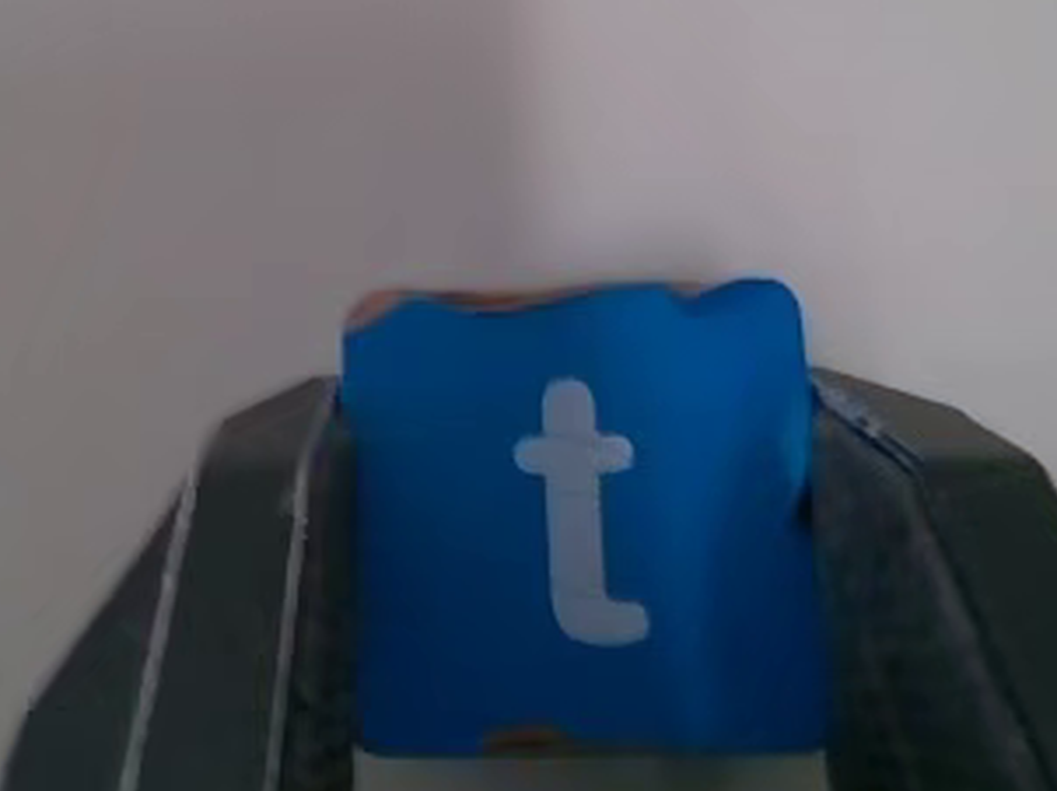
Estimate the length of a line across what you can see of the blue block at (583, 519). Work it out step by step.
Physical size ≈ 3.1 cm
Edges: (574, 296), (594, 747)
Apparent size = √((594 - 574)² + (747 - 296)²) = 451 px
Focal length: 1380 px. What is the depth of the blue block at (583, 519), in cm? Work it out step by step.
Depth = focal length · physical size / apparent size = 1380 · 3.1 / 451 = 9.5 cm
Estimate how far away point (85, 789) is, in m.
0.06
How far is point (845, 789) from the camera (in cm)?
8.2
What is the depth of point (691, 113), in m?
0.10
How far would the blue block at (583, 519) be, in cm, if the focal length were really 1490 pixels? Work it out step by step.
Depth = focal length · physical size / apparent size = 1490 · 3.1 / 451 = 10.2 cm
